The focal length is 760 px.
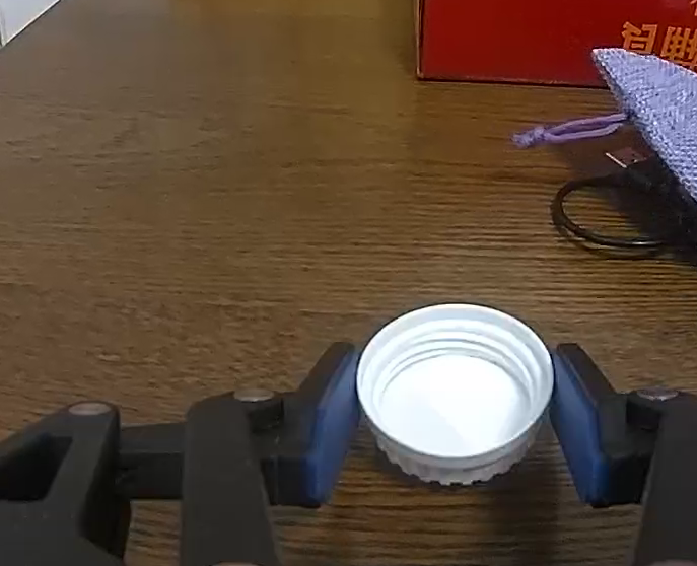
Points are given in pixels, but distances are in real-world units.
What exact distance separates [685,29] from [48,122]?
27.9 centimetres

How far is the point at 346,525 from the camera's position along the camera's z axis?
160mm

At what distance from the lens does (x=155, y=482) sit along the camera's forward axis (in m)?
0.100

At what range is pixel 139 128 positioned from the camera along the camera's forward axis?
0.965 ft

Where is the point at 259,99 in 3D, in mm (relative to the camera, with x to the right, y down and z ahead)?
(-38, -76, 311)

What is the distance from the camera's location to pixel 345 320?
210mm

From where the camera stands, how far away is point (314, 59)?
1.127 feet

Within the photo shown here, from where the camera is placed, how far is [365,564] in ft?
0.502

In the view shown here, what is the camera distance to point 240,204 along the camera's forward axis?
252 mm

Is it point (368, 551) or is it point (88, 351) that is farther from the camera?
point (88, 351)

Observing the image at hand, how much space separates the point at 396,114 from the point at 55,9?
0.243m

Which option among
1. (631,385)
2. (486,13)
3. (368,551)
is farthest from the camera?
(486,13)

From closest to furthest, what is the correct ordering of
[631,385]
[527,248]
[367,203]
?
1. [631,385]
2. [527,248]
3. [367,203]

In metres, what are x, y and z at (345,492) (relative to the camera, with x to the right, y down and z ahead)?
(-0.002, 0.047, 0.167)

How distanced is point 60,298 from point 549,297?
0.474 ft

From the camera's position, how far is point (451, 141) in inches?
11.18

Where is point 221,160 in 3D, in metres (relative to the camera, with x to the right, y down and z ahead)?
(-0.047, -0.044, 0.274)

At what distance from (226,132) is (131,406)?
0.453 feet

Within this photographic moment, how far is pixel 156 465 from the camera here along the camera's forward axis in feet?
0.326

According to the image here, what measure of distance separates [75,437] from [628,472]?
2.92 inches

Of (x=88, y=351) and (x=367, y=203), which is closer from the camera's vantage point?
(x=88, y=351)

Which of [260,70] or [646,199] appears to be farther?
[260,70]

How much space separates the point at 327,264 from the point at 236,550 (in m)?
0.162
